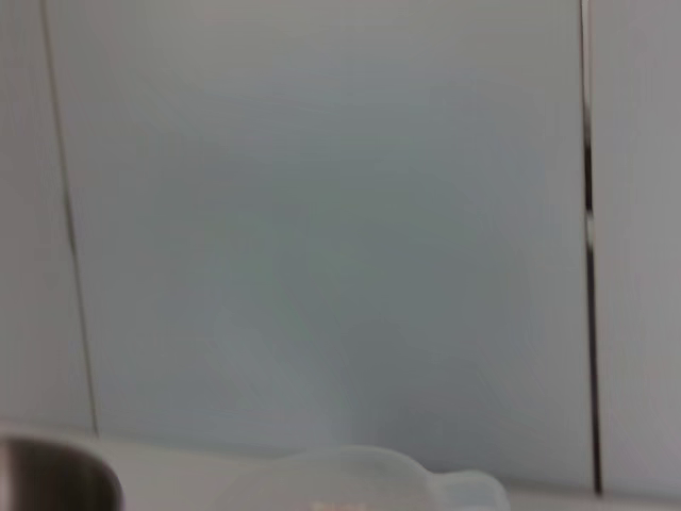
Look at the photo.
Assess if pixel (40, 221) is at a larger distance from the camera than pixel (425, 141). Return a boolean. Answer: true
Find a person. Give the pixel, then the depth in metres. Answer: no person in view
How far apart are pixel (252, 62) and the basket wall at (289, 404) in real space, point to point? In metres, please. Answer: not in the image
Point to a wall, then give the depth in metres. Answer: (319, 212), 0.435 m
